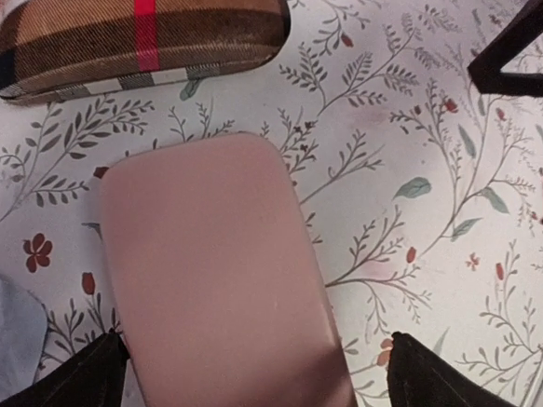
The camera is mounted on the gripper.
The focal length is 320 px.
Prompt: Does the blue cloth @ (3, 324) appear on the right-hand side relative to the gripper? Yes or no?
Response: No.

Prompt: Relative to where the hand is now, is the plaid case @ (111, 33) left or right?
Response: left

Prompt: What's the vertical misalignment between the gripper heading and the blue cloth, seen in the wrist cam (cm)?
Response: down 1.2

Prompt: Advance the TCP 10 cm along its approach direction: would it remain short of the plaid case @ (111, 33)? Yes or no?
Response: No.

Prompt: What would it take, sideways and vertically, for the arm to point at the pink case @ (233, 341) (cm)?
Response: left 0.7, then up 0.8

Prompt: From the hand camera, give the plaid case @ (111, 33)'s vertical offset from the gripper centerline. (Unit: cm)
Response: up 10.0

